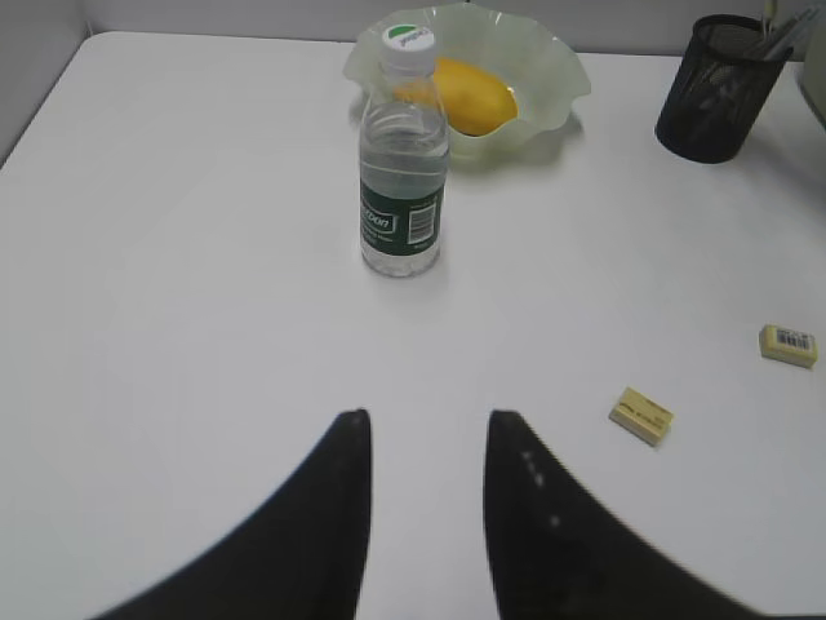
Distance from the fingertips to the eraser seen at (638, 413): 30.7 centimetres.
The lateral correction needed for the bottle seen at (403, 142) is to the left.
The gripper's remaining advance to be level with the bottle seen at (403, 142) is 29.2 centimetres.
